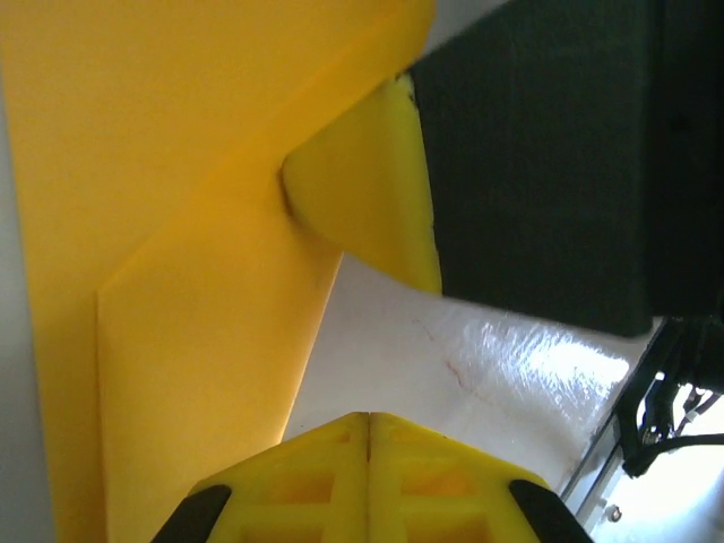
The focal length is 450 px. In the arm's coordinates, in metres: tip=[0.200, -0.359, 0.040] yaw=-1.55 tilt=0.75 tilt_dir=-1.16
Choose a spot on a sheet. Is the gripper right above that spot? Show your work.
Sheet: at (170, 226)
Spot straight below the gripper: (313, 400)
Error right in the image ≈ -0.030 m
Error up in the image ≈ 0.045 m
Image right, in the arm's axes = (cos(yaw), sin(yaw)) = (cos(-1.55), sin(-1.55)) = (0.021, -1.000)
Image up, in the arm's axes = (-sin(yaw), cos(yaw)) = (1.000, 0.021)
Move = error right * image right + error up * image up = -0.030 * (0.021, -1.000) + 0.045 * (1.000, 0.021) = (0.044, 0.031) m
Goal = tip + move = (0.200, -0.359) + (0.044, 0.031) = (0.244, -0.328) m
Distance to move = sqrt(0.044^2 + 0.031^2) = 0.054 m
Lined up (within 0.02 m)? 0.054 >= 0.02, so no
